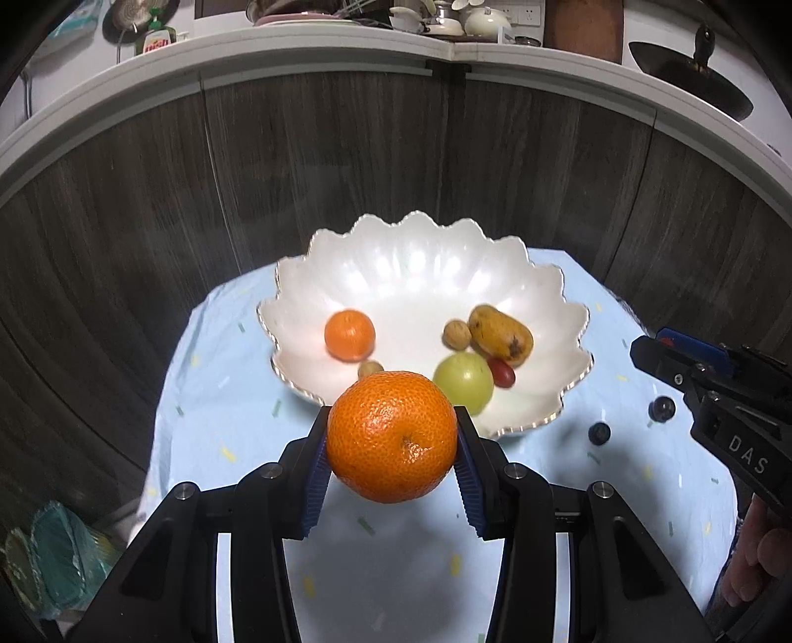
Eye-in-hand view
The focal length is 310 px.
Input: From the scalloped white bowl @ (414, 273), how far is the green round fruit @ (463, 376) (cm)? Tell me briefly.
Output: The distance from the scalloped white bowl @ (414, 273) to the green round fruit @ (463, 376) is 17.3 cm.
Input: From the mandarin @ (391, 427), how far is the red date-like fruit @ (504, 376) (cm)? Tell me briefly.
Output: The distance from the mandarin @ (391, 427) to the red date-like fruit @ (504, 376) is 18.2 cm.
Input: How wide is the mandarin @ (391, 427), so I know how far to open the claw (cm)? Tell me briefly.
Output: Edge to edge, the mandarin @ (391, 427) spans 4.2 cm.
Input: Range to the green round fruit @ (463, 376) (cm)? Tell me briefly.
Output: The range from the camera to the green round fruit @ (463, 376) is 21.0 cm.
